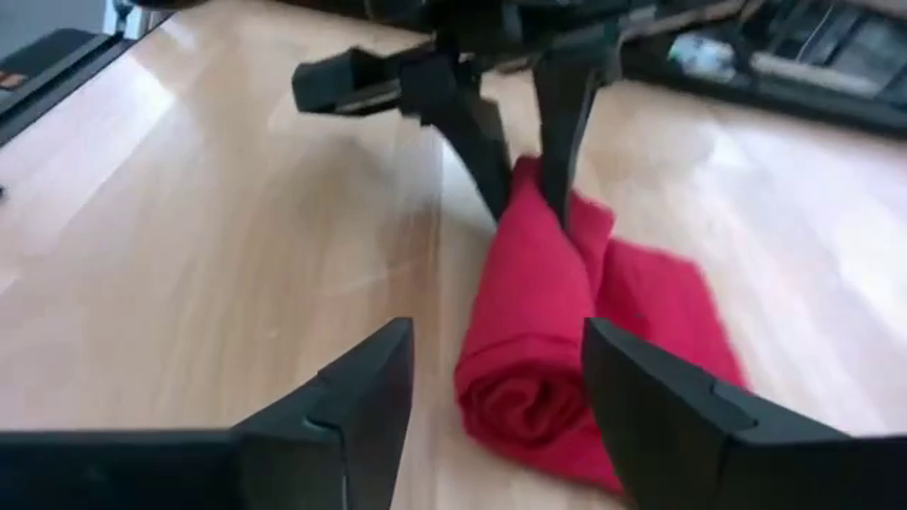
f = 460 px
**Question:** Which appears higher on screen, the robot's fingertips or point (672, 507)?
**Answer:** the robot's fingertips

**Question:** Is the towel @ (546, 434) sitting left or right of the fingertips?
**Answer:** right

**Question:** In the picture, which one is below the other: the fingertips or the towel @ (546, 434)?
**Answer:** the towel @ (546, 434)

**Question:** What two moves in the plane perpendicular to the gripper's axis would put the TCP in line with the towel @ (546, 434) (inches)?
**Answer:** 0.7 right and 1.7 down

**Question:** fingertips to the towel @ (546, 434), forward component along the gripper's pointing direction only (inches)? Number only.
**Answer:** 0.6

